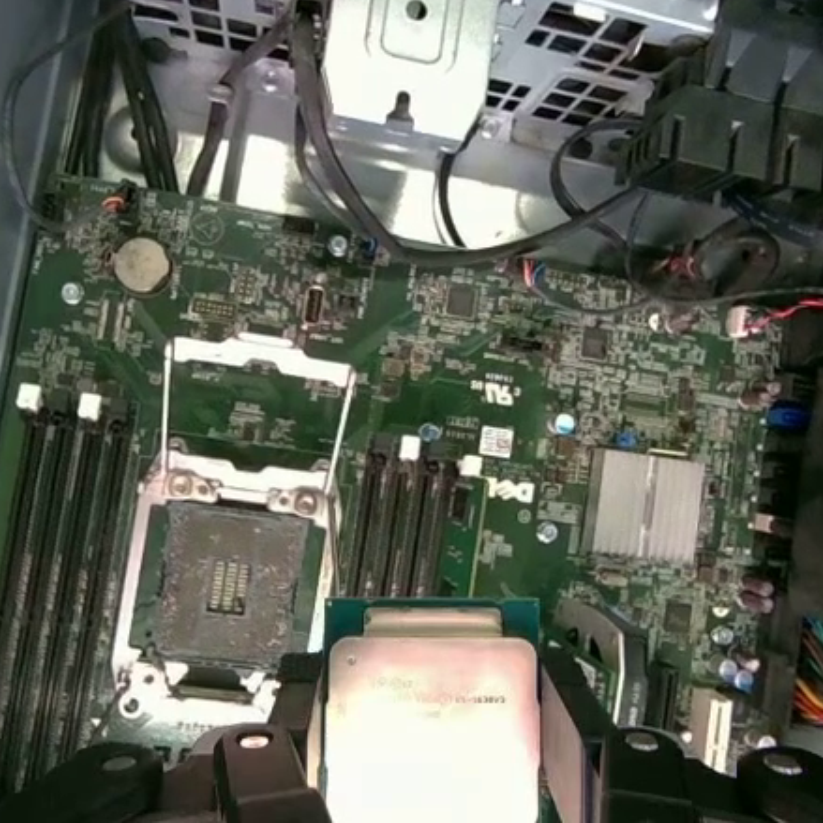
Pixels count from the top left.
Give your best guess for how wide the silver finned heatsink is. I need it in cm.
4.5 centimetres
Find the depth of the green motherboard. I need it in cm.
29.7 centimetres
